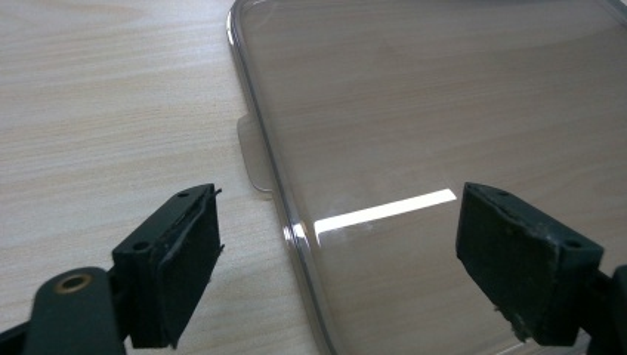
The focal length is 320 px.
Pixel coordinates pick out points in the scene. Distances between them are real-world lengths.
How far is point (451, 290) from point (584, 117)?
0.621ft

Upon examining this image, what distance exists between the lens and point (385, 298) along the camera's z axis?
191 millimetres

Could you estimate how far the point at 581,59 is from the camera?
0.28m

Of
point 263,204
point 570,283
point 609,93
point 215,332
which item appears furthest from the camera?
point 609,93

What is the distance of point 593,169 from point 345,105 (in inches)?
7.48

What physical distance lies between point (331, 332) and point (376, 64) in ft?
0.64

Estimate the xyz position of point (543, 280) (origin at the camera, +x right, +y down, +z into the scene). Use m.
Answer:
(0.048, 0.021, 0.066)

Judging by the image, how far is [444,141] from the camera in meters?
0.23

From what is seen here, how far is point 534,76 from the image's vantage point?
0.882 ft

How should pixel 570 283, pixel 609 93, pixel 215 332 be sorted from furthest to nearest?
pixel 609 93
pixel 215 332
pixel 570 283

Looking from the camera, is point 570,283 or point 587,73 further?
point 587,73

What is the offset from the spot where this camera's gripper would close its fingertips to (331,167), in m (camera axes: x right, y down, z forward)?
(0.003, -0.013, 0.107)

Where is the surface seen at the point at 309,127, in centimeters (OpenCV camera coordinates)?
(-0.2, -3.5, 22.9)

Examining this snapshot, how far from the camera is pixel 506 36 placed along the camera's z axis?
281 mm

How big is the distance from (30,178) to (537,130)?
34.8cm

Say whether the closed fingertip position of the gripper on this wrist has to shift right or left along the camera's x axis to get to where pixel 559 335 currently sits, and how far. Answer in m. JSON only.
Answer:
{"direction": "right", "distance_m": 0.041}

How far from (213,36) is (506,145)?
0.24 meters

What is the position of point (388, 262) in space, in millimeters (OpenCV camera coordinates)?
(48, 53, 200)

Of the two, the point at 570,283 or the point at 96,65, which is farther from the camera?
the point at 96,65

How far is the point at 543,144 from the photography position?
24.1 cm

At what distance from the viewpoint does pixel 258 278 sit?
18.6 centimetres

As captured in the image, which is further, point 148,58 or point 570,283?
point 148,58

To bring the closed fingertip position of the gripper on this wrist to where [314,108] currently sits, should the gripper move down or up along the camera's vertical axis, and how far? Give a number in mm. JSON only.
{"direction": "up", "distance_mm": 56}

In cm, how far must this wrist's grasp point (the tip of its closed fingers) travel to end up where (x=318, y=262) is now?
9.4

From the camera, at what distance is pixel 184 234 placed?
2.93 inches

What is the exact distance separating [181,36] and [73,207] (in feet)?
0.49

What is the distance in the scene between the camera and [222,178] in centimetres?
20.8
